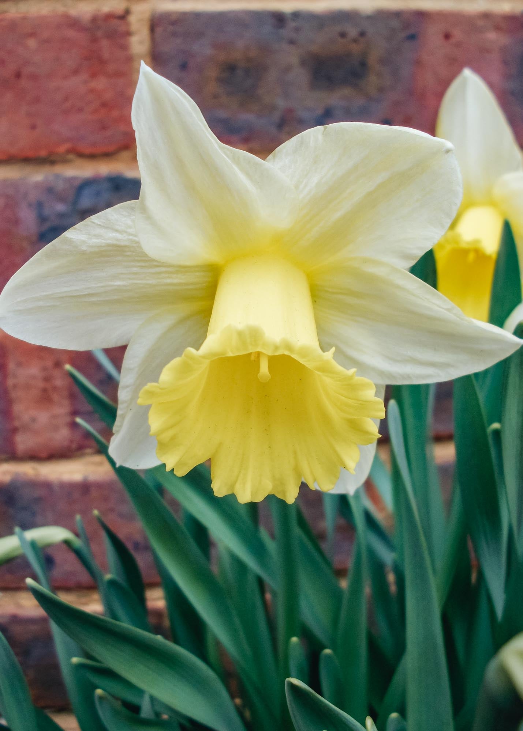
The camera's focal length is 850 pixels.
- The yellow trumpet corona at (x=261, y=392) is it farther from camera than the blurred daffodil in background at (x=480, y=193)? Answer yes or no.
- no
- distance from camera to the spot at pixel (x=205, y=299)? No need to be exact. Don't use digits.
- seventeen centimetres
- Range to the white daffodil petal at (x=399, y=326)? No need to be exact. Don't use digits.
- sixteen centimetres
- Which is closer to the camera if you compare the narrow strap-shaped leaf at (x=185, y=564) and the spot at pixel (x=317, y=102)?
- the narrow strap-shaped leaf at (x=185, y=564)
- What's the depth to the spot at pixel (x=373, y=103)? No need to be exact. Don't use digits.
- twenty-eight centimetres
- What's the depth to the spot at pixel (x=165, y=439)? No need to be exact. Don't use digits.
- sixteen centimetres
